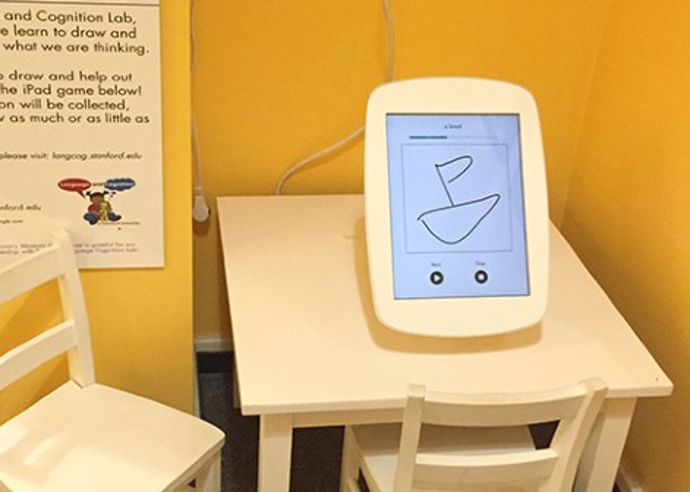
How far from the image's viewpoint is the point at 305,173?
2304 mm

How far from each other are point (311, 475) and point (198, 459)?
572mm

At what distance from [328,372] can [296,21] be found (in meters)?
0.85

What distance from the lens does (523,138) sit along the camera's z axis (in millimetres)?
1817

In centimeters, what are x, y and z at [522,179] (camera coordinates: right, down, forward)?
(34, -13, 182)

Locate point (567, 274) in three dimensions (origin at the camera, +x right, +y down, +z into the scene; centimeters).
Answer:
(47, 6, 204)

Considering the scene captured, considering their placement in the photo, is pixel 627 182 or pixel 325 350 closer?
pixel 325 350

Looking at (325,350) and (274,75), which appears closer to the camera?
(325,350)

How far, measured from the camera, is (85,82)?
1.66 metres

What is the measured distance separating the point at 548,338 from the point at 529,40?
760 millimetres

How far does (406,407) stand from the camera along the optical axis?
4.79ft

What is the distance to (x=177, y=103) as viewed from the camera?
172 centimetres

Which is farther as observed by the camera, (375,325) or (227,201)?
(227,201)

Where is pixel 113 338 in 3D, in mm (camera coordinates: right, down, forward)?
(-488, 196, 1973)

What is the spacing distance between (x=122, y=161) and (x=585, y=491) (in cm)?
110

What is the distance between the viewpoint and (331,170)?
2317 millimetres

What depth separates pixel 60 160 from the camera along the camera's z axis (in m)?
1.73

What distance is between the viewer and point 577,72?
228 centimetres

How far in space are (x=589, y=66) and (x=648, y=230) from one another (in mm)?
464

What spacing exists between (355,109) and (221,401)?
0.85 m

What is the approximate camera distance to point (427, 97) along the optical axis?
5.82 feet
